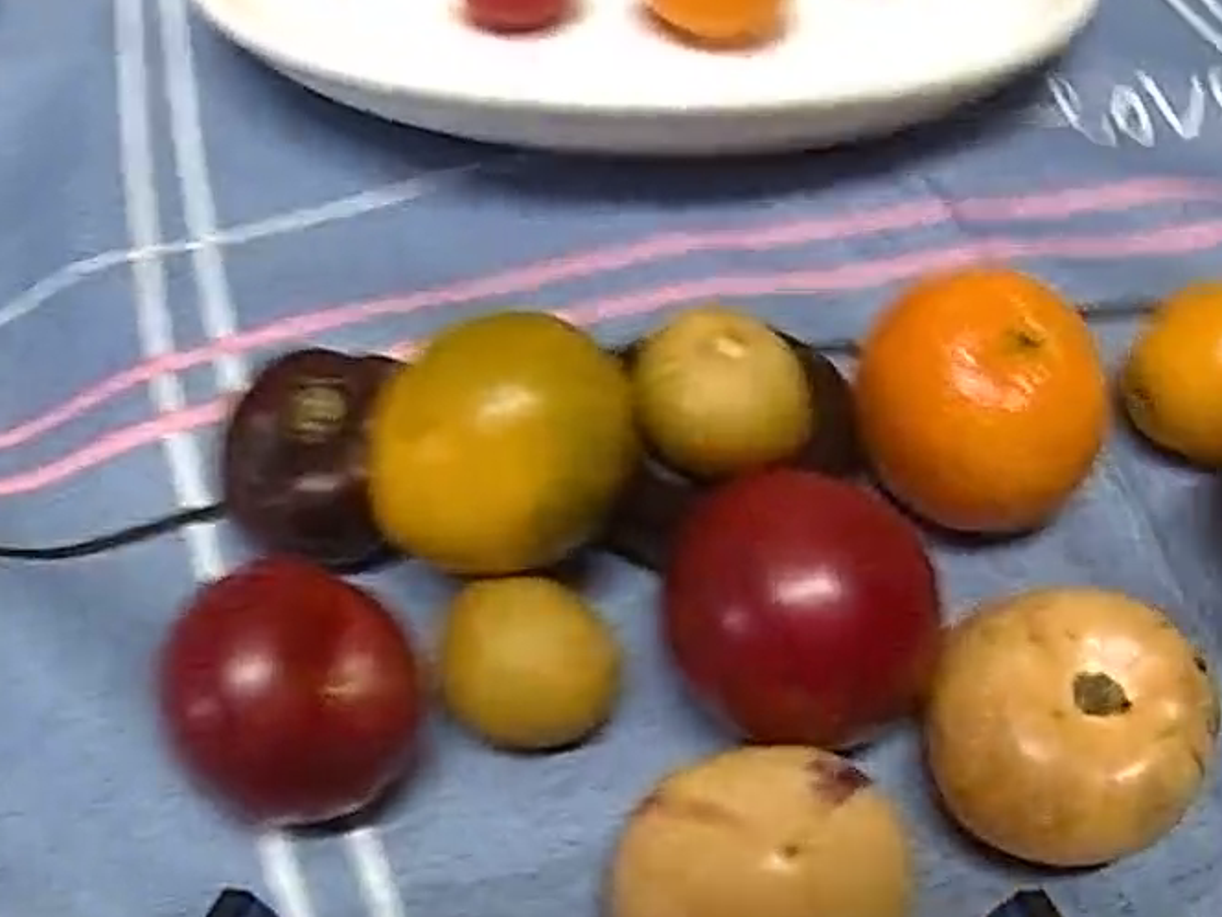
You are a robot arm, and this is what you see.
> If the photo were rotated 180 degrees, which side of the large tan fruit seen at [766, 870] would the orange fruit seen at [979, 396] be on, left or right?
left
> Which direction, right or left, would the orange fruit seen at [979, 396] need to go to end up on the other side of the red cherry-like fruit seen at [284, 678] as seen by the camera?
left
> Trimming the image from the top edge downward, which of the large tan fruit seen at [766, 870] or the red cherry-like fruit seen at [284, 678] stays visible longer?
the large tan fruit
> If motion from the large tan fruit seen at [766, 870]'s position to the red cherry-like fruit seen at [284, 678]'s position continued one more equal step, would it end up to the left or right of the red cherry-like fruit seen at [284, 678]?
left
